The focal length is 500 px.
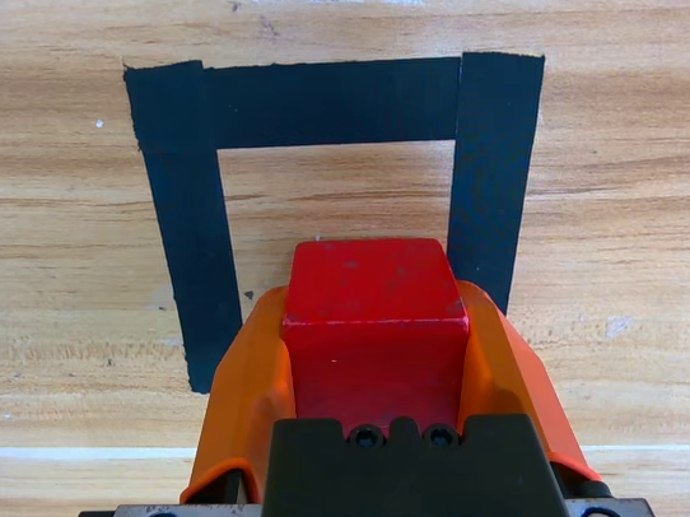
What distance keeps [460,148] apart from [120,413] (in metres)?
0.144

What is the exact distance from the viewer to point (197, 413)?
173mm

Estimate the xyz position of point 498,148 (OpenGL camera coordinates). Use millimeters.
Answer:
(40, 29, -131)

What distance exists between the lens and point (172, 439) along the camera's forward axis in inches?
7.06

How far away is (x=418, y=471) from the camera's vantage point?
0.228 ft

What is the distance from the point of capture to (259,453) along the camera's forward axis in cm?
8.6

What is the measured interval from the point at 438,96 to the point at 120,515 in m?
0.111

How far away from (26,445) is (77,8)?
15.4 cm

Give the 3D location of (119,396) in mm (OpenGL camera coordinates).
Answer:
(-78, -48, -170)

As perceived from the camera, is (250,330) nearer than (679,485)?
Yes

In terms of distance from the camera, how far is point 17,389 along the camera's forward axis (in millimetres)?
170

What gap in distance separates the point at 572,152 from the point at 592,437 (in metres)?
0.106

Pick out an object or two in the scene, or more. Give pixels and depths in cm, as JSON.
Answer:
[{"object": "red cube", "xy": [376, 315], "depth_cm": 10.8}]

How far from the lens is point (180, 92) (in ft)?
0.413

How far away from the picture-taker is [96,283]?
15.1 cm

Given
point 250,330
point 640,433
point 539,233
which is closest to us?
point 250,330

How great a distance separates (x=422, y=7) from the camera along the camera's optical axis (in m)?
0.117

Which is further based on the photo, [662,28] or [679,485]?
[679,485]
